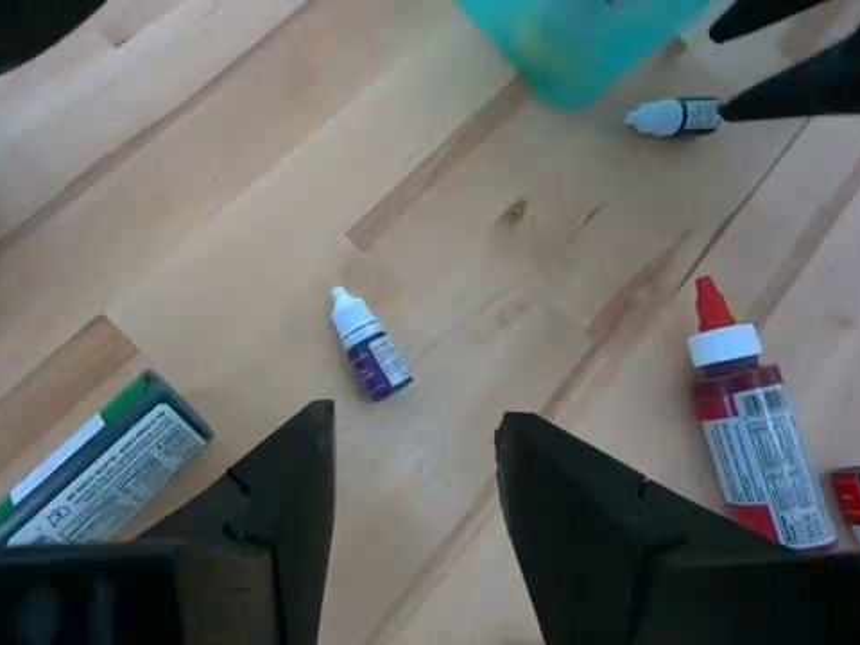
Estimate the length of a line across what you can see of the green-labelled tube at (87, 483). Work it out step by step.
Real span: about 3.3 cm
Edges: (57, 450), (124, 524)
Span in the image = sqrt((124 - 57)^2 + (524 - 450)^2) = 100 px
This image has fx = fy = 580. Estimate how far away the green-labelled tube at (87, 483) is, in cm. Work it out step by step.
Depth = focal length * real span / span in the image = 580 * 3.3 / 100 = 19.1 cm
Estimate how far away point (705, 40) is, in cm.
31.8
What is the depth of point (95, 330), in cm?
22.6
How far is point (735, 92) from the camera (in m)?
0.31
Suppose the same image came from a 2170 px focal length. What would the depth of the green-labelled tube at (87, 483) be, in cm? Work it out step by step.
Depth = focal length * real span / span in the image = 2170 * 3.3 / 100 = 71.6 cm
